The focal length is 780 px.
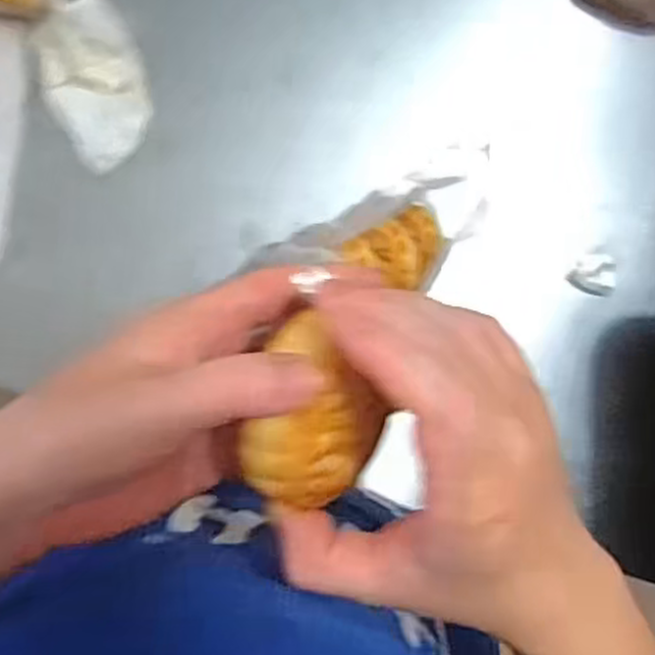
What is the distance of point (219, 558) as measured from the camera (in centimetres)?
38.2

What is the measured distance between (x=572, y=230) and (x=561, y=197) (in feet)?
0.10

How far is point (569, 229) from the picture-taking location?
0.63 meters

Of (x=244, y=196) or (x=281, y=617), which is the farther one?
(x=244, y=196)

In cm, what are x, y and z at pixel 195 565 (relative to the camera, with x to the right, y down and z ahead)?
(-5.7, 10.5, 37.5)

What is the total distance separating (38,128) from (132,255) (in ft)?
0.37

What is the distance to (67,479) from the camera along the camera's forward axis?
0.27 meters

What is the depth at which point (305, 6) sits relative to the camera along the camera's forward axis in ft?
1.90

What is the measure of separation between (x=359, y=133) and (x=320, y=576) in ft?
1.31

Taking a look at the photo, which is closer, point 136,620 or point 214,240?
point 136,620

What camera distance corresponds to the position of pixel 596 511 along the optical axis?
0.62 metres

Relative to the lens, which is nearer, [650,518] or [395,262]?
[395,262]

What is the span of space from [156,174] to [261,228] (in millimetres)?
89

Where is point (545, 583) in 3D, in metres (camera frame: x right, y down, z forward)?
(0.083, 0.096, 0.297)

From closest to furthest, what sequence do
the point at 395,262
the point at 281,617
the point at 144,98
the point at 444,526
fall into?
the point at 444,526 → the point at 281,617 → the point at 395,262 → the point at 144,98

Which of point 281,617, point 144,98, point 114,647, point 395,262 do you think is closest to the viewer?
point 114,647

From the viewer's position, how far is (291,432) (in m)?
0.27

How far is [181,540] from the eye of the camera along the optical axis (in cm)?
38.6

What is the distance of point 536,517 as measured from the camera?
0.935 ft

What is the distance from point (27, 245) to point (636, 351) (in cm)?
47.3

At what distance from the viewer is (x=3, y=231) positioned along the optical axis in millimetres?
595

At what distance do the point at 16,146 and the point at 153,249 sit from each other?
12.0cm

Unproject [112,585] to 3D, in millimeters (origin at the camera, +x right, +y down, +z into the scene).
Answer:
(-86, 104, 347)
